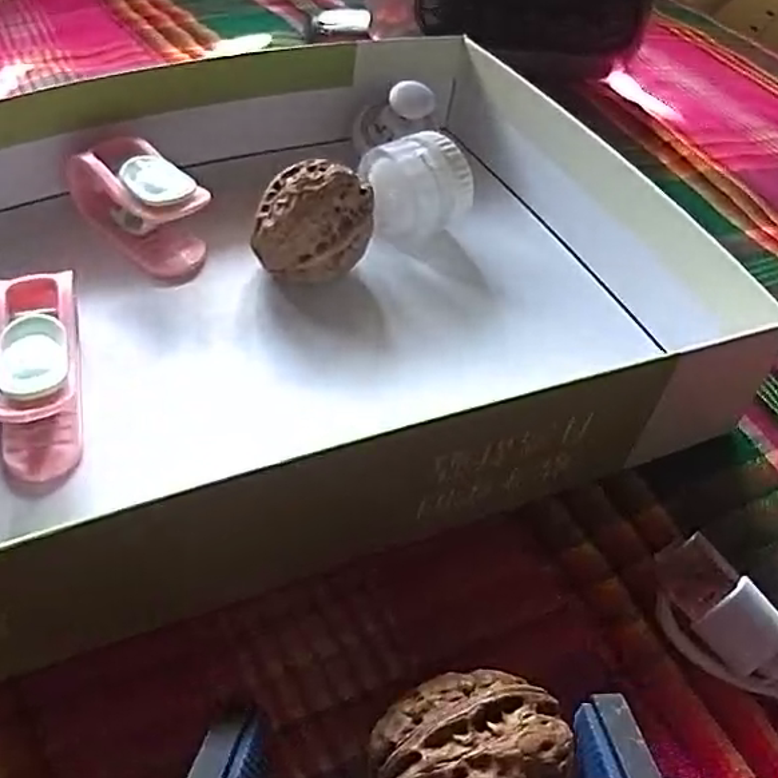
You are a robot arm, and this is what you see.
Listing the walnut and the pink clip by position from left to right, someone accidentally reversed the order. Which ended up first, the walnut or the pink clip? the walnut
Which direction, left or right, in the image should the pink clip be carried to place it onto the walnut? right
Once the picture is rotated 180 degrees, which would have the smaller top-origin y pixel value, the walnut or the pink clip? the pink clip
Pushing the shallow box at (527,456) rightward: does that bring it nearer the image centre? no
